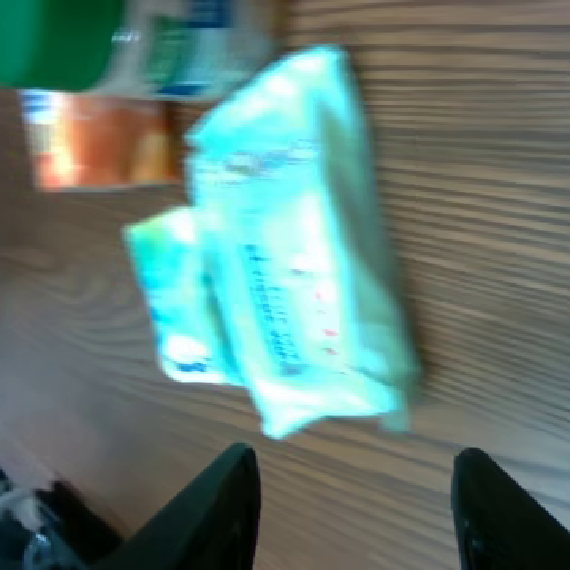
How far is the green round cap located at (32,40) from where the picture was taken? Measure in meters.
0.128 m, roughly.
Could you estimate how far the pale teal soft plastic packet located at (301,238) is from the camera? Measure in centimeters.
The depth is 16.7 cm.
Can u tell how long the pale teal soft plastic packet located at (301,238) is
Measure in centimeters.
Around 12.0 cm long.
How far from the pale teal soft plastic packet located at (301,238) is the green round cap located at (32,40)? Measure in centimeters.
About 8.8 cm.
